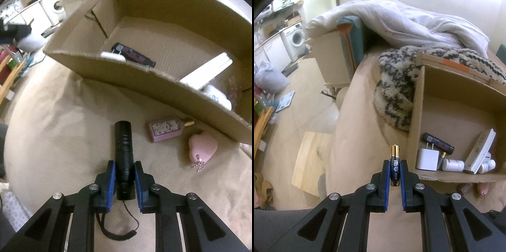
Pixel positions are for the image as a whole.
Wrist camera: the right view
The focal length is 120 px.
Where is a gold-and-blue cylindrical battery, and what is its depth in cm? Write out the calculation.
Position in the image: (395, 165)
Edges: (394, 144), (395, 186)
Apparent size = sqrt((395 - 394)^2 + (186 - 144)^2) = 42 px
Actual size ≈ 4.3 cm
Distance = focal length * actual size / apparent size = 120 * 4.3 / 42 = 12.3 cm
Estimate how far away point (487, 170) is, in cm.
20.7
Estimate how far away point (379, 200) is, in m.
0.068
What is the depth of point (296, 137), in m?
0.754
